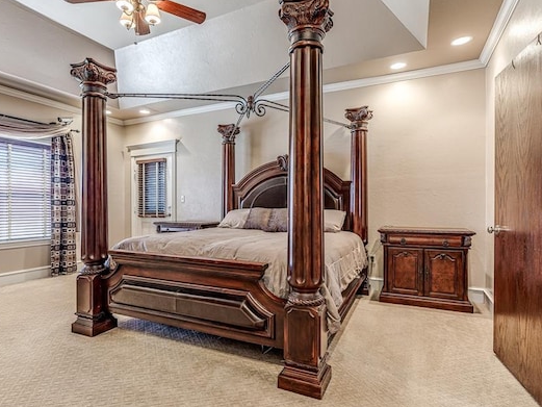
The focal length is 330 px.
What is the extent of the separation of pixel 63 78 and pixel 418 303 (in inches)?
211

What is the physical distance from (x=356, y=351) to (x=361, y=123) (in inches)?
106

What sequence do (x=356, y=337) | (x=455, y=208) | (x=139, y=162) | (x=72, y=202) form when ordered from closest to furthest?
(x=356, y=337), (x=455, y=208), (x=72, y=202), (x=139, y=162)

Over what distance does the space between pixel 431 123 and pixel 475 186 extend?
2.98ft

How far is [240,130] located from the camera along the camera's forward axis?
5.24 meters

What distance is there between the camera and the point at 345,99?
15.1ft

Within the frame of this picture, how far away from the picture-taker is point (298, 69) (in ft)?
6.41

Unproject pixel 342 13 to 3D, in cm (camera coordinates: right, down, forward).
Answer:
(72, -193, 343)

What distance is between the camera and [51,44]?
4.03 m

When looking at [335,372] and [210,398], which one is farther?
[335,372]

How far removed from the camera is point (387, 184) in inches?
171

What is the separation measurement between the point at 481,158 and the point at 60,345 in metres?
4.61

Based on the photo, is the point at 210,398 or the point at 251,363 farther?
the point at 251,363

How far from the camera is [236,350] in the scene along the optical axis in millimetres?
2432

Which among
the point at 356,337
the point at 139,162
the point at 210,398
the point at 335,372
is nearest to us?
the point at 210,398

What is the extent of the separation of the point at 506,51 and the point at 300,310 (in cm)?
301

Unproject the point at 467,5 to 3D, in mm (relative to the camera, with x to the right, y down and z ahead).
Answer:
(1634, -1649, 2897)

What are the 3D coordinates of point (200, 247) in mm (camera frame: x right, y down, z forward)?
(-556, 342, 2508)

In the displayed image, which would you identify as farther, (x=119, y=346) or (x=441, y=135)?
(x=441, y=135)

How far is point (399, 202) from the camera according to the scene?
4272 millimetres

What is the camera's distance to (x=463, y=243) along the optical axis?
3.44 metres

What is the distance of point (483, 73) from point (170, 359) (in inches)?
174

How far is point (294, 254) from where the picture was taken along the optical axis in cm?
196
